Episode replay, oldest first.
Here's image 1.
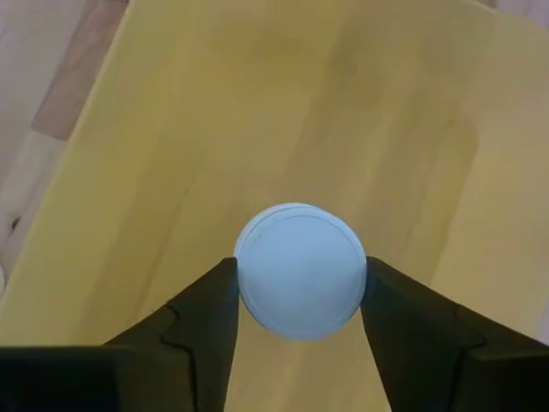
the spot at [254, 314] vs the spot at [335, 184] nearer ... the spot at [254, 314]
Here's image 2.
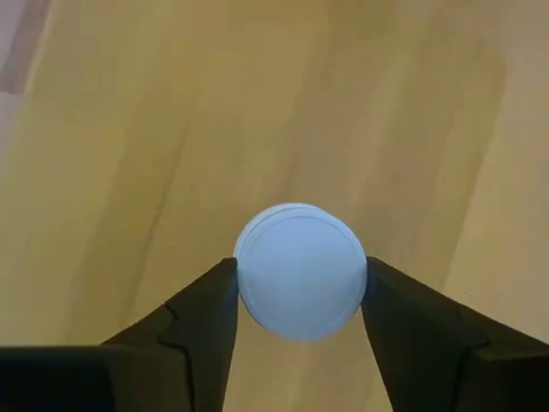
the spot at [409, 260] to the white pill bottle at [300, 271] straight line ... 10cm
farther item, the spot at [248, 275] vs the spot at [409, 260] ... the spot at [409, 260]
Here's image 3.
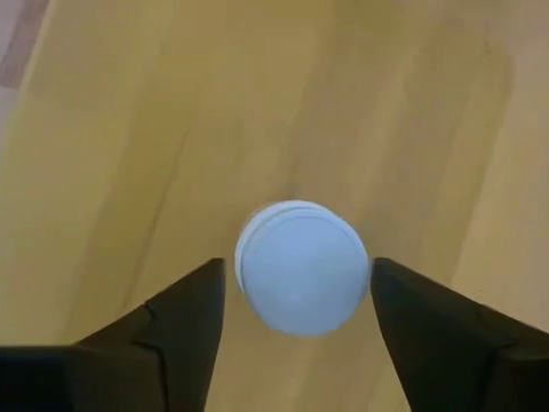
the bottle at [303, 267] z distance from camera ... 10cm
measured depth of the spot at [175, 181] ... 17cm
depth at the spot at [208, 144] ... 17cm
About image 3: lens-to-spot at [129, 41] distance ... 17cm
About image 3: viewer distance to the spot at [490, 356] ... 6cm
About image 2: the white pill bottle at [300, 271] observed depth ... 10cm
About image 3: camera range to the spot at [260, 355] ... 17cm
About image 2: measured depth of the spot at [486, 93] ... 18cm
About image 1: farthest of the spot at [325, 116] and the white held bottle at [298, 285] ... the spot at [325, 116]
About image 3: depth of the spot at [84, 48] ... 17cm
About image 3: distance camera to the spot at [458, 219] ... 18cm
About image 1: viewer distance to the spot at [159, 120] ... 20cm
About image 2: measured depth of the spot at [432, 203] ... 18cm
